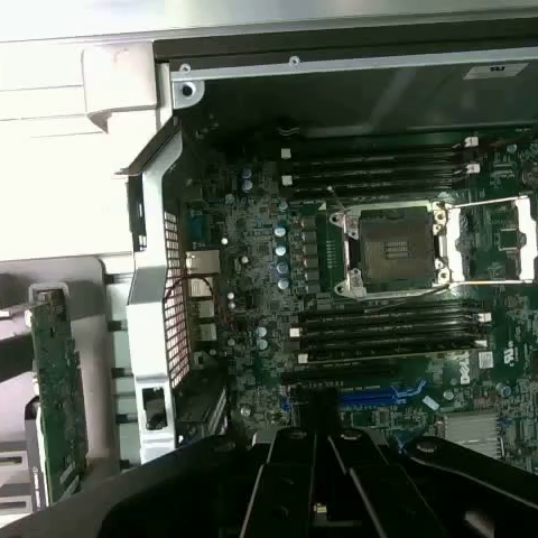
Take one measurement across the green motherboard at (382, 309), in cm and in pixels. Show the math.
Actual size: about 24.2 cm
Edge pixels: (373, 138), (389, 439)
Size in pixels = sqrt((389 - 373)^2 + (439 - 138)^2) = 301 px
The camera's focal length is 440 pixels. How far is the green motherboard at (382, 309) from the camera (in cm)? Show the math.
Depth = focal length * actual size / size in pixels = 440 * 24.2 / 301 = 35.4 cm
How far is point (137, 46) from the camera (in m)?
0.20
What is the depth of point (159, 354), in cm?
20.1
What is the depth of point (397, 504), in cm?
7.7
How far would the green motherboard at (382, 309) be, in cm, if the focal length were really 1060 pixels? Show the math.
Depth = focal length * actual size / size in pixels = 1060 * 24.2 / 301 = 85.2 cm
